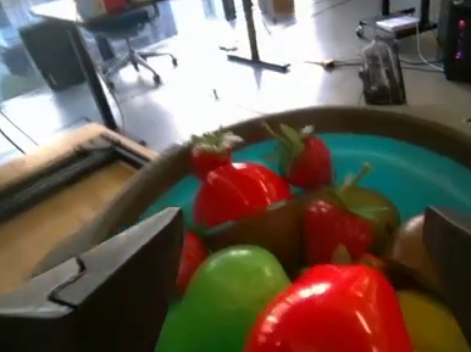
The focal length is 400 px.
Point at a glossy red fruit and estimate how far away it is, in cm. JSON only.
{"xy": [330, 328], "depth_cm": 11.9}
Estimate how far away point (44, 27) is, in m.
2.981
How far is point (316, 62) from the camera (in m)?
3.251
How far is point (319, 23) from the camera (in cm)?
413.3
